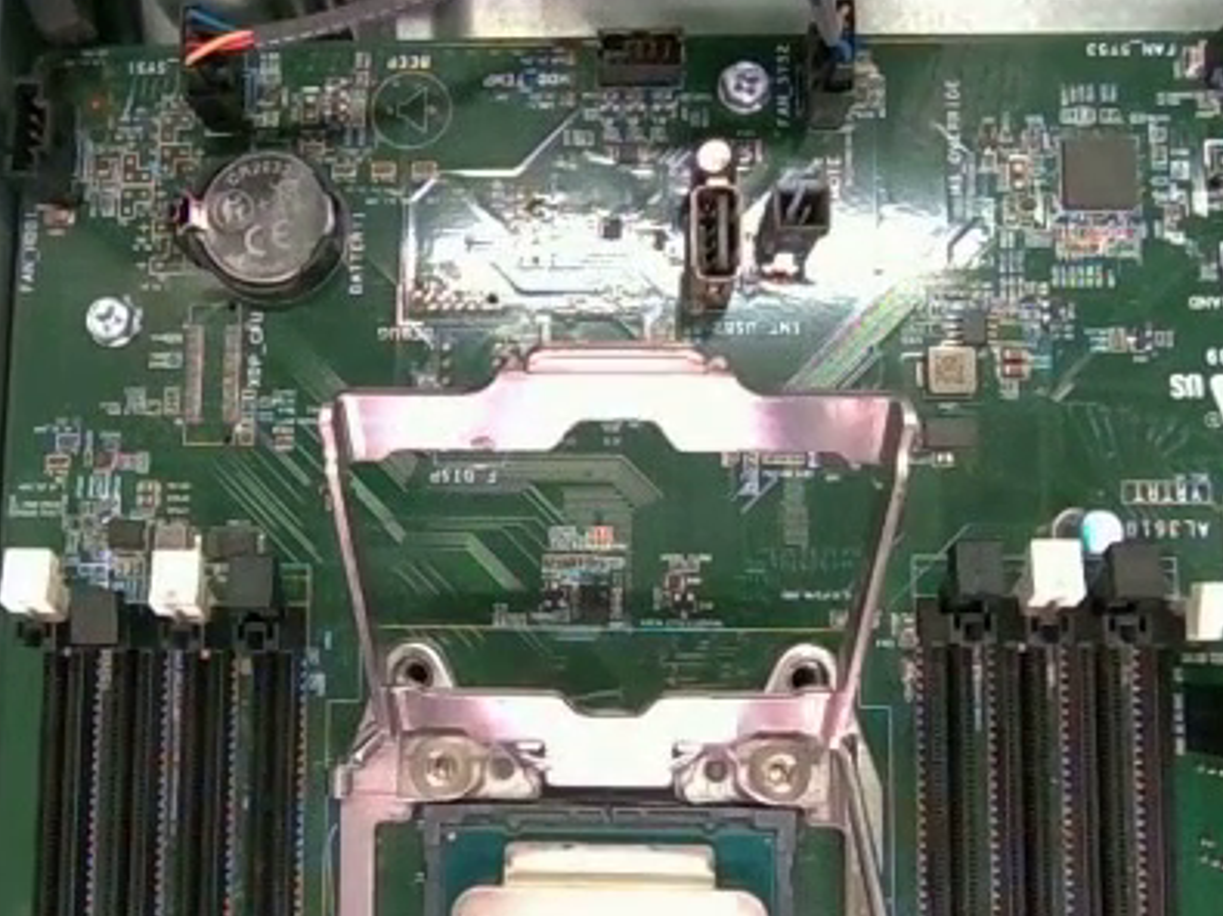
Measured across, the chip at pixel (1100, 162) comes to 1.1 cm.
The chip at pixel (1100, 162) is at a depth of 17.9 cm.
